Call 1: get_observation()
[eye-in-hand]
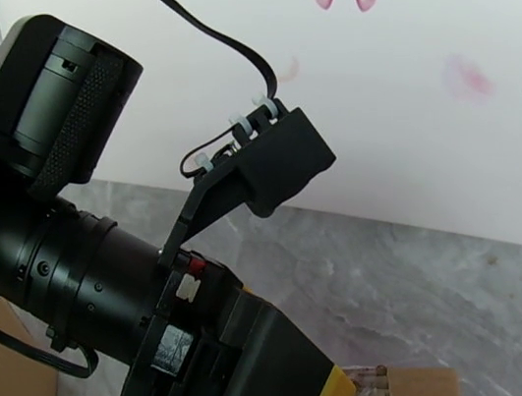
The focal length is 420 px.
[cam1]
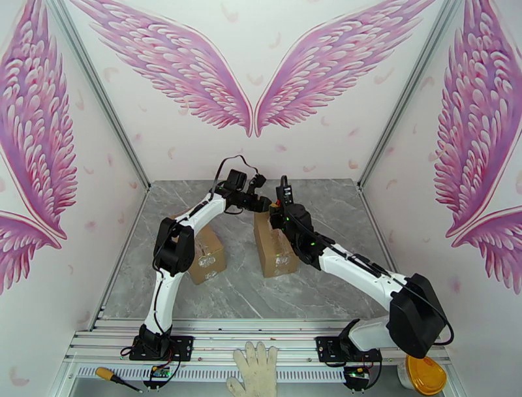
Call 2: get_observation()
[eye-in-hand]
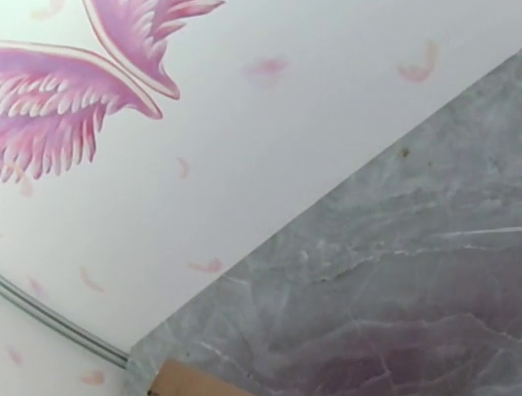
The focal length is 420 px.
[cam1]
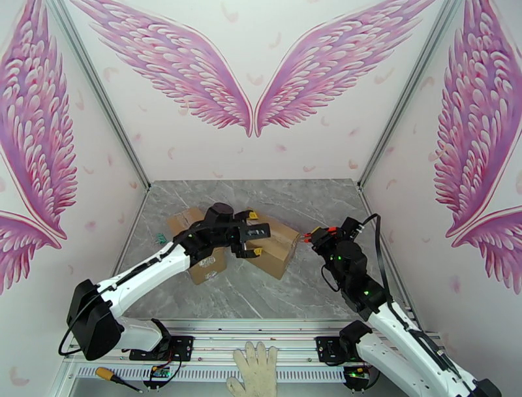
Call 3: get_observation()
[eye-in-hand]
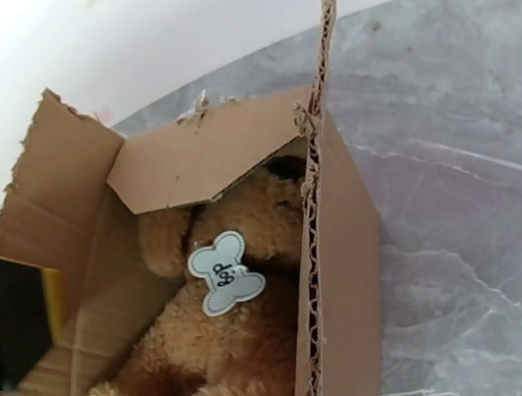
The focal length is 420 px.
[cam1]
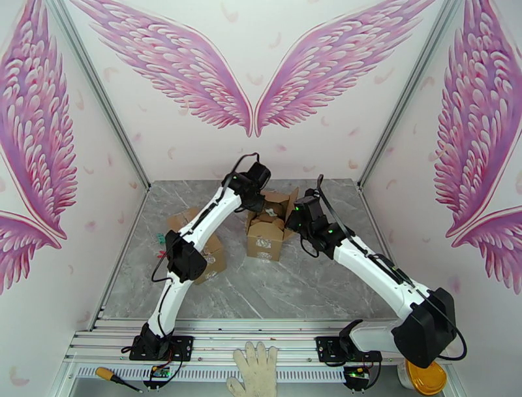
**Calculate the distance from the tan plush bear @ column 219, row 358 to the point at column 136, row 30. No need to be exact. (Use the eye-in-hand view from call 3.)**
Estimated: 41 centimetres.

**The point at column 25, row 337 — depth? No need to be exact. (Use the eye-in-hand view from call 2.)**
78 centimetres, roughly.

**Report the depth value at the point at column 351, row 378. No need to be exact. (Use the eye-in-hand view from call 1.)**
I'd say 18 centimetres.

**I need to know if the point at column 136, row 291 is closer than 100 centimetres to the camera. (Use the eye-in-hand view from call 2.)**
Yep

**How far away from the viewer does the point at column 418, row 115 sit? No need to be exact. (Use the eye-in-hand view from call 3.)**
The camera is 35 centimetres from the point at column 418, row 115.

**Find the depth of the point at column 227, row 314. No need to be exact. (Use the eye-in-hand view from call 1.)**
15 centimetres, roughly.

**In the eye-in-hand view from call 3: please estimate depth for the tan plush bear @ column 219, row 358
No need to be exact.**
Somewhere near 18 centimetres.

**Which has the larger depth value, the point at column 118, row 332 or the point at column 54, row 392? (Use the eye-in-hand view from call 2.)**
The point at column 118, row 332 is farther.

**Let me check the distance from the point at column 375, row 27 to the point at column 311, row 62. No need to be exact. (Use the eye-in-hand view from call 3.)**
roughly 8 centimetres

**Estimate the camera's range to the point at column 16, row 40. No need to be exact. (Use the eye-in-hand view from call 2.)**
The camera is 51 centimetres from the point at column 16, row 40.

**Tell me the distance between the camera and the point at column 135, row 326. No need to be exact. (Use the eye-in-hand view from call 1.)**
Approximately 15 centimetres.

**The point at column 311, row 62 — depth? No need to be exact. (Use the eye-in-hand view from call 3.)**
Somewhere near 44 centimetres.

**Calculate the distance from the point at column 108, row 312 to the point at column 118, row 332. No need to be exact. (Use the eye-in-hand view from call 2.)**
~7 centimetres

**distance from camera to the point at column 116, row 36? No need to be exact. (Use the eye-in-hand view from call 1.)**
Somewhere near 51 centimetres.

